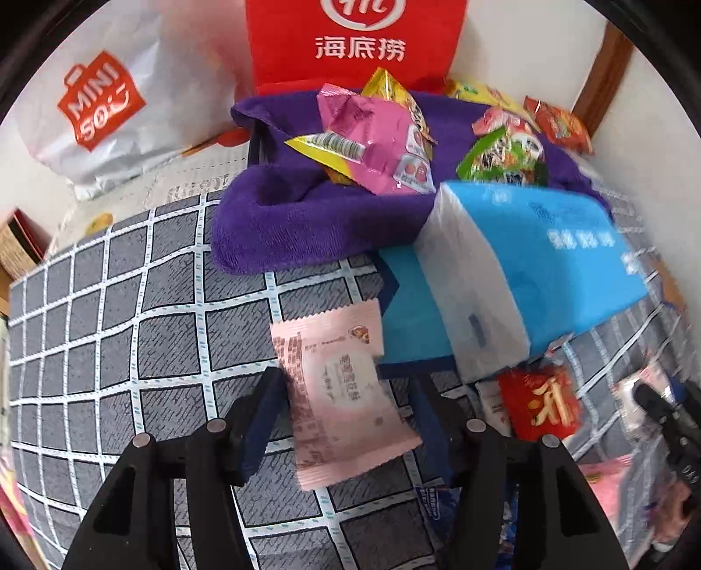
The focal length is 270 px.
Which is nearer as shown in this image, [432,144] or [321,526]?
[321,526]

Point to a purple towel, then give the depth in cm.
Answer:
[298, 219], 12.2 cm

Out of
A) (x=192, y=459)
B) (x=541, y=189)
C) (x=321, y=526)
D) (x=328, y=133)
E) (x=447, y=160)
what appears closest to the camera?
(x=192, y=459)

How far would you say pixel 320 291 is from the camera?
0.463 ft

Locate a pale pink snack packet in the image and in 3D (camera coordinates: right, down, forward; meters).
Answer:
(342, 394), at (-0.001, 0.039, 0.113)

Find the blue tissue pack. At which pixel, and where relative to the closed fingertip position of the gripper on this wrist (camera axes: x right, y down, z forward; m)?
(525,267), offset (0.070, -0.049, -0.044)

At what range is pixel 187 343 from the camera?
4.83 inches

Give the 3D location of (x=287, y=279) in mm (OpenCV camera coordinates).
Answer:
(-32, -14, 145)

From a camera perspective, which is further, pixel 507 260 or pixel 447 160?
pixel 447 160

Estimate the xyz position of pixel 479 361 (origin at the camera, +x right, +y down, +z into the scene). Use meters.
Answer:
(0.059, 0.025, 0.107)

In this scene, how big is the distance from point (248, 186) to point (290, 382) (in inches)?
4.04

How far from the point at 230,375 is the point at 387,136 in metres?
0.154

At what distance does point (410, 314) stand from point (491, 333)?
0.049 m

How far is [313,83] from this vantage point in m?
0.216

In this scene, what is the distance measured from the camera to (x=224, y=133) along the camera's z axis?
23.4 cm

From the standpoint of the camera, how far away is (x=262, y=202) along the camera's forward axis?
0.408 feet

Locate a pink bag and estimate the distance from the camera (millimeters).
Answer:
[376,145], 135 millimeters

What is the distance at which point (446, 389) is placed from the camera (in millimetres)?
121

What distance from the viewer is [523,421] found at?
0.296 feet

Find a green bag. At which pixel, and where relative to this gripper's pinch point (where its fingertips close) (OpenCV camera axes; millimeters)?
[503,158], offset (124, -150, 31)

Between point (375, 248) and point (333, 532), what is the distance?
0.483 ft

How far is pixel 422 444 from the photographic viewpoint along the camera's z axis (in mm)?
107
